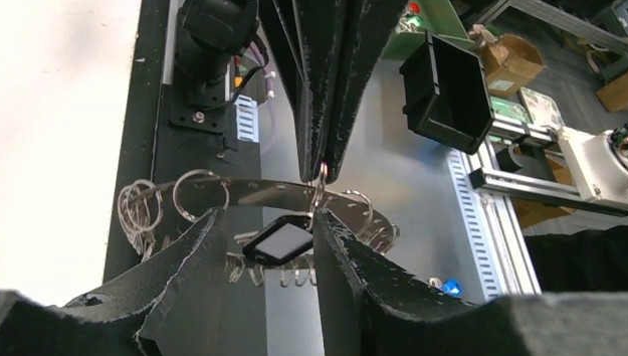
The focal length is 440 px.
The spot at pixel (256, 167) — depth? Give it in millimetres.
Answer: 536 millimeters
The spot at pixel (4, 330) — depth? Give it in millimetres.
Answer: 31 millimeters
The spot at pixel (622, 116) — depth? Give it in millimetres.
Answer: 3422 millimeters
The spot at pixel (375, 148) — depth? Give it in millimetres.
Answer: 659 millimeters
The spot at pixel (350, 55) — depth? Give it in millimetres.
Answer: 140 millimeters
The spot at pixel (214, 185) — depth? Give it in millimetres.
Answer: 174 millimeters
